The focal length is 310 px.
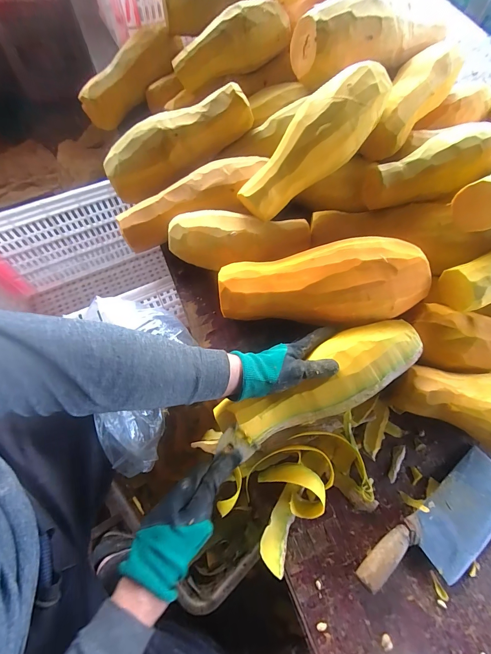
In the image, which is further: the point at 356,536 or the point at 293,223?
the point at 293,223

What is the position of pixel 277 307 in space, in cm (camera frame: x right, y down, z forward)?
(5.3, -3.1, 50.1)

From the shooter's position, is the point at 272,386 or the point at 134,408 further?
the point at 272,386

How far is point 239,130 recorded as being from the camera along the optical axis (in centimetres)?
61.6

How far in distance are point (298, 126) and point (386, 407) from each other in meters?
0.475

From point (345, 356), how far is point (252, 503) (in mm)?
333

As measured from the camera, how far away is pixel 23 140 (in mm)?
1160

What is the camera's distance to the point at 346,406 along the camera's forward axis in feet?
1.481

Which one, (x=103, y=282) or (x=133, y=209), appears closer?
(x=133, y=209)

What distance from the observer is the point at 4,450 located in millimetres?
377

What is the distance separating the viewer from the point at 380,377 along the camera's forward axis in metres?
0.441

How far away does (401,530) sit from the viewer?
1.414ft

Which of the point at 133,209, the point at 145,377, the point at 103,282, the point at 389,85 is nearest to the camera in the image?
the point at 145,377

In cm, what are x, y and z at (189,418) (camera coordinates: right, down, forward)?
(-12.0, 19.6, 65.5)

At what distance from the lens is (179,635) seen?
41.8cm

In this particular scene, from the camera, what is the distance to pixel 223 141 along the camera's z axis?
622 millimetres

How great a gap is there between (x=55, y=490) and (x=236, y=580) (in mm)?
307

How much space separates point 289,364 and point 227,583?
14.28 inches

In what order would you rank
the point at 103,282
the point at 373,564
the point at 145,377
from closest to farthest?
the point at 145,377 → the point at 373,564 → the point at 103,282

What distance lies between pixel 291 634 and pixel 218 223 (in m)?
0.869

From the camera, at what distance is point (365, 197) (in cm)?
54.7

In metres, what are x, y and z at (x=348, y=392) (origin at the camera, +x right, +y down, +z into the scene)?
(0.150, 0.096, 0.445)

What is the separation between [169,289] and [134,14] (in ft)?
2.315
